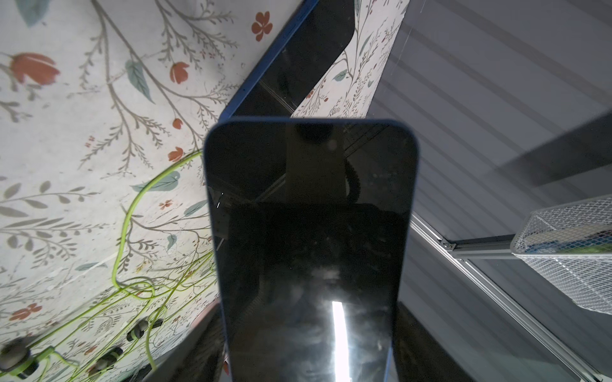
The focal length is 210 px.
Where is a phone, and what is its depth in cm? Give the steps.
Position in the image: (302, 305)
Endpoints: (215, 248), (404, 250)
Apparent span = sqrt((404 - 215)^2 + (250 - 248)^2) = 189 px
Physical span ≈ 6.8 cm
Depth = focal length * physical span / apparent span = 210 * 6.8 / 189 = 7.6 cm
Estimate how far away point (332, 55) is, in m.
0.204
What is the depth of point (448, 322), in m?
0.670
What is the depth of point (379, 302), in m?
0.082
